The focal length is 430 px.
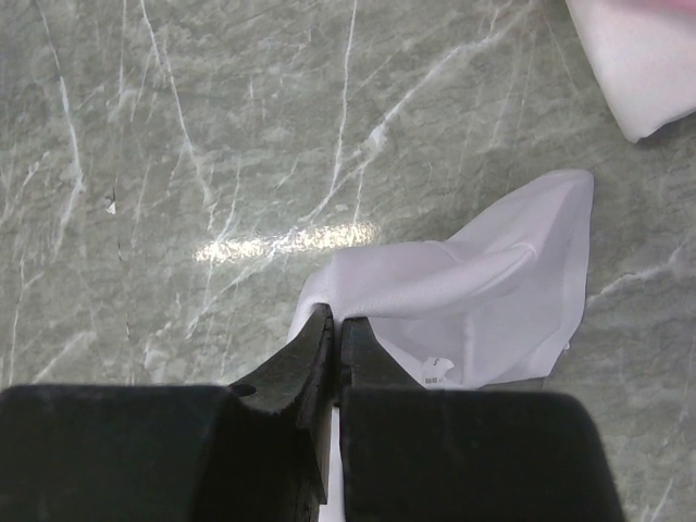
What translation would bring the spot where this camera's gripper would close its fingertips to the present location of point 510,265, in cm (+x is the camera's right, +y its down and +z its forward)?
(7.2, -1.6, 3.4)

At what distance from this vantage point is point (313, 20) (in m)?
0.310

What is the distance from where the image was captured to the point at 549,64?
0.890 feet

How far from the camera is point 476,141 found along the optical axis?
0.283 metres

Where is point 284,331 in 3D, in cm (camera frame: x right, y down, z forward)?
(-5.4, 5.4, 32.1)

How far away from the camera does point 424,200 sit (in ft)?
0.961

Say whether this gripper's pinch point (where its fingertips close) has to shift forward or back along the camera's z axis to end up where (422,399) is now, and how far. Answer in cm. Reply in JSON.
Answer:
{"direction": "back", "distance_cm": 11.6}

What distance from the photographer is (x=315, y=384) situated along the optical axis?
81mm

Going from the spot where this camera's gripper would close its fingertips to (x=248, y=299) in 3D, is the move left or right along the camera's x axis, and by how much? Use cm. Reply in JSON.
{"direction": "left", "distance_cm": 7.7}

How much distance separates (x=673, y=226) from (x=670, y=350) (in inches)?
2.96

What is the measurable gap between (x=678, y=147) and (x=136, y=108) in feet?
1.285

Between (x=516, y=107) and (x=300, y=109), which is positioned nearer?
(x=516, y=107)

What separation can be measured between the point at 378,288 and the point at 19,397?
12.6 centimetres

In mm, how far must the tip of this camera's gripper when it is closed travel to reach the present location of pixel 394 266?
35

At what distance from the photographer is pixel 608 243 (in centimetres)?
26.5

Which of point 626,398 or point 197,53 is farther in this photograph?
point 197,53

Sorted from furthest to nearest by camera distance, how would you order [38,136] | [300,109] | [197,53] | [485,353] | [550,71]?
[38,136] > [197,53] > [300,109] > [550,71] > [485,353]

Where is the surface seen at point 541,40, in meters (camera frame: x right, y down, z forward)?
(0.119, -0.141, 0.272)

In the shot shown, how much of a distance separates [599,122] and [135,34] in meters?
0.359

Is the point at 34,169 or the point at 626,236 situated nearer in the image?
the point at 626,236

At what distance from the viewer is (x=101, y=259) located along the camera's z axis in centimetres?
36.2

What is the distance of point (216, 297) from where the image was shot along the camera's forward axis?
335 millimetres

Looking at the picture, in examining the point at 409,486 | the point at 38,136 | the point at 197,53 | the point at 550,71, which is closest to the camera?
the point at 409,486

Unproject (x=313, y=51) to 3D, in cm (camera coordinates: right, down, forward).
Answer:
(-3.1, -15.2, 31.1)

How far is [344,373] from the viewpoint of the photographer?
8.6cm

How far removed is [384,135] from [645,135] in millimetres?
155

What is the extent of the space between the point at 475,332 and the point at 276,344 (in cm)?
15.3
